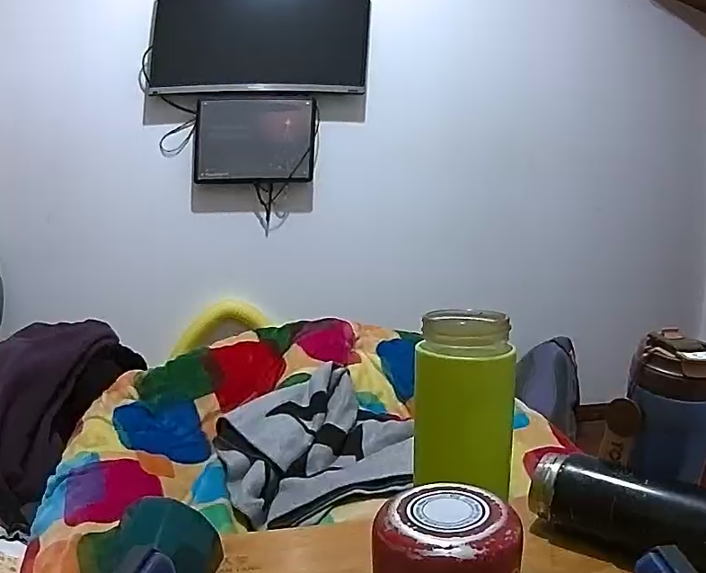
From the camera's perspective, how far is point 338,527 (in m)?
0.413

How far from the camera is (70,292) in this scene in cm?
183.6

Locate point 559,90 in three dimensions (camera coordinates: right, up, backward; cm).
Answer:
(82.2, 85.0, -209.4)

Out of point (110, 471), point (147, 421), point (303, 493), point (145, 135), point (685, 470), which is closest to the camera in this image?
point (685, 470)

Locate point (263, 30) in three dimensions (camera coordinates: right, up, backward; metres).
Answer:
(-0.325, 0.915, -1.797)

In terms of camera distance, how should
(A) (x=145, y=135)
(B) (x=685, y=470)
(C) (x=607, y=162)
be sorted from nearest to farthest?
1. (B) (x=685, y=470)
2. (A) (x=145, y=135)
3. (C) (x=607, y=162)

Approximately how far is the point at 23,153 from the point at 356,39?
1251mm

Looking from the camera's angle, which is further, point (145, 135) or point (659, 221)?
point (659, 221)

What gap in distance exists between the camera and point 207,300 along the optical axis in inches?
76.91

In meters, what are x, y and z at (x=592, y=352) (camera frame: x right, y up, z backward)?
(1.072, -0.270, -2.306)

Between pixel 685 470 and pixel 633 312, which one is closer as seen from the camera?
pixel 685 470

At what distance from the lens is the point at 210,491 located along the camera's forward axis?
0.701 m

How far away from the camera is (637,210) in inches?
88.48

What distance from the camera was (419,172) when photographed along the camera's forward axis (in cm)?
203.8

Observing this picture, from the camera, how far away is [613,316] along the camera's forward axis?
2.302 m

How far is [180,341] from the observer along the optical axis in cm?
195.3

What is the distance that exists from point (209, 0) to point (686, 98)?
6.992 ft

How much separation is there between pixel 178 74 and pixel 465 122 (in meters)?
1.066

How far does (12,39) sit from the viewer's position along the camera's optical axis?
65.00 inches

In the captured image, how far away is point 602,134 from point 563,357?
1.003 metres

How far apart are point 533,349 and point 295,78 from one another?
1379 millimetres

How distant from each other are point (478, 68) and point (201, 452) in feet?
5.869
